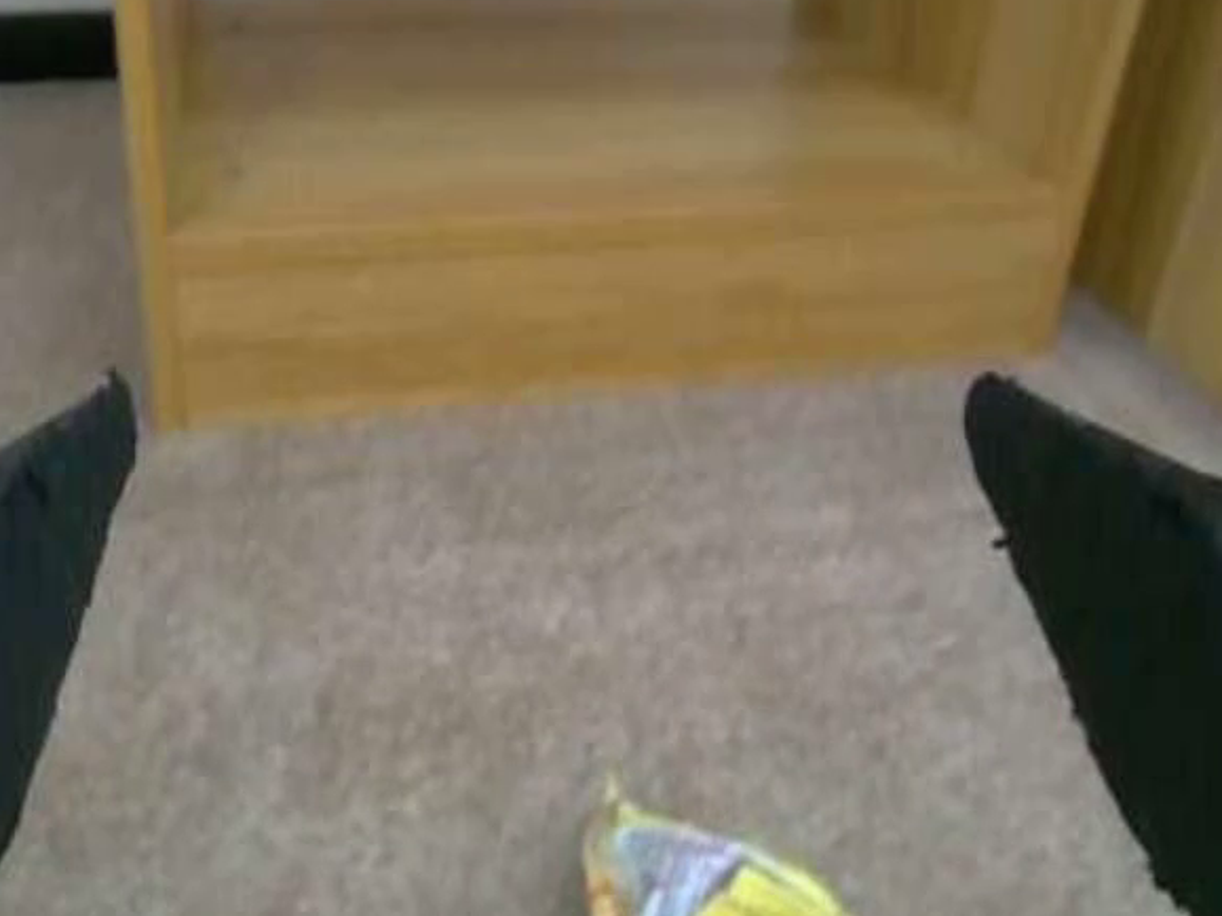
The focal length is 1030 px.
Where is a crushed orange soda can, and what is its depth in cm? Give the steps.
Pixel: (699, 910)
Edges: (588, 895), (813, 876)
Apparent size = sqrt((813 - 588)^2 + (895 - 876)^2) = 226 px
Actual size: about 7.9 cm
Distance from the camera = focal length * actual size / apparent size = 1030 * 7.9 / 226 = 36.0 cm
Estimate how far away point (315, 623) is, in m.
0.49
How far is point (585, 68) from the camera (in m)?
0.76
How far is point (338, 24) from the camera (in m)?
0.79
